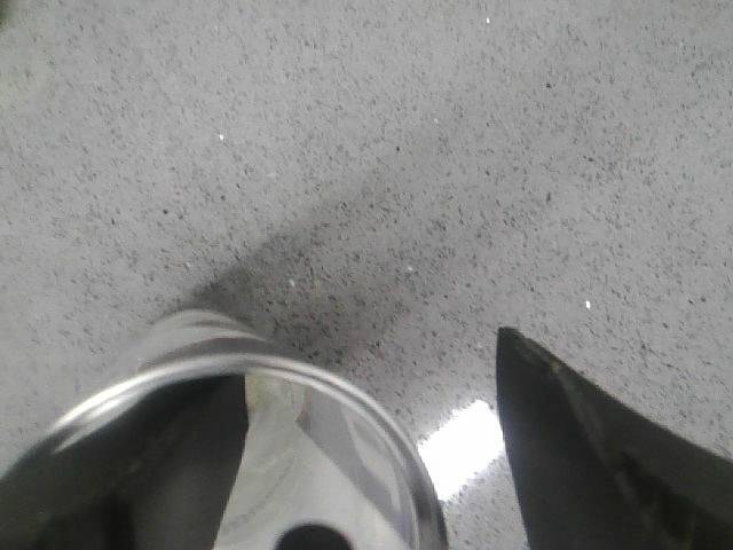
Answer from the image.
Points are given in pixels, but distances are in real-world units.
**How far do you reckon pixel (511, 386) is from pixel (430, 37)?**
270 mm

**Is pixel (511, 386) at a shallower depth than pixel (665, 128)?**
yes

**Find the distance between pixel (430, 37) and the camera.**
335 mm

